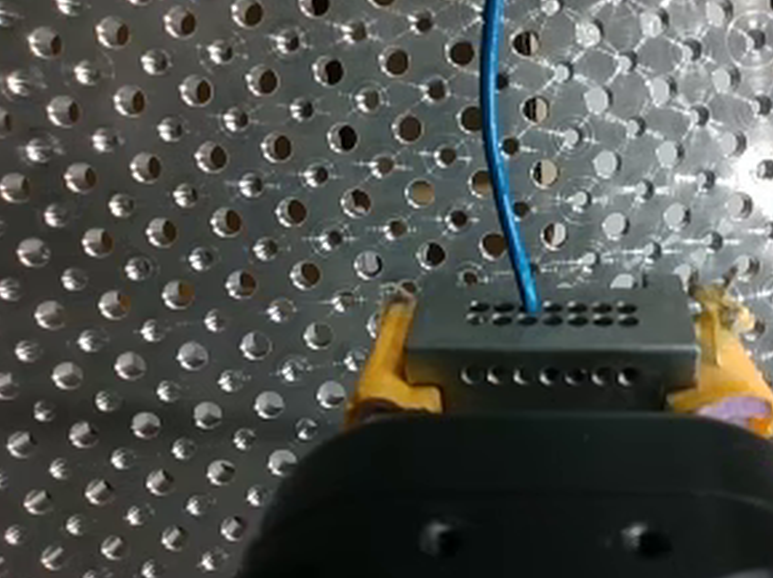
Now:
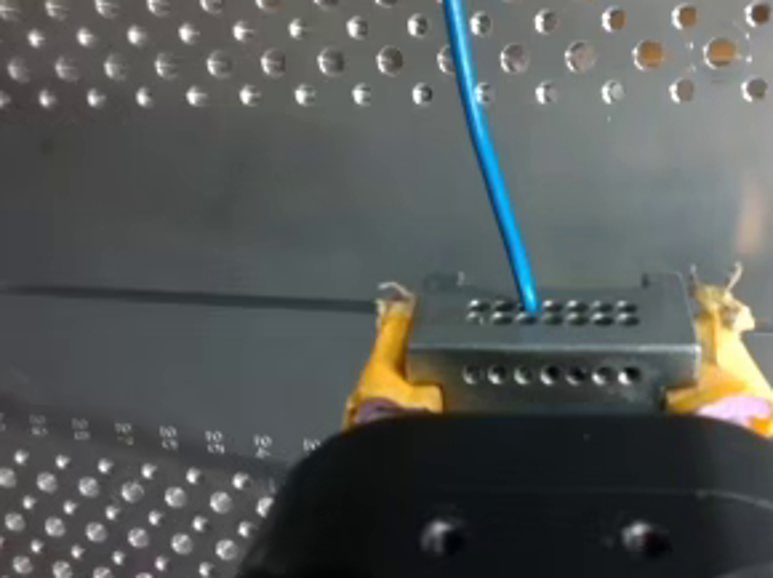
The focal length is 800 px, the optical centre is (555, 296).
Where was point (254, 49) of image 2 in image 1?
out of view
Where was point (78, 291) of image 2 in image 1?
out of view
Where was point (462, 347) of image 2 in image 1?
moved
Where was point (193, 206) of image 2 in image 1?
out of view
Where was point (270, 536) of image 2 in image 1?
on the gripper
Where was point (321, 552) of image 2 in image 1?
on the gripper
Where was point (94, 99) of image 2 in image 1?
out of view
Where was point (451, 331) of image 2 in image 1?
moved
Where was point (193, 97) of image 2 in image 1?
out of view
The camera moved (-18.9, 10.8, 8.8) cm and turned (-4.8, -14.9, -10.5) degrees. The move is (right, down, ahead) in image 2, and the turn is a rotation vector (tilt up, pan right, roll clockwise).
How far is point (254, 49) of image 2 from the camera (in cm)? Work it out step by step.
Match in image 1: out of view, so can't triangulate
Depth by eye ≈ 28.2 cm
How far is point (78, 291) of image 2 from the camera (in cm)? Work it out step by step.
Match in image 1: out of view, so can't triangulate
Depth by eye ≈ 32.5 cm
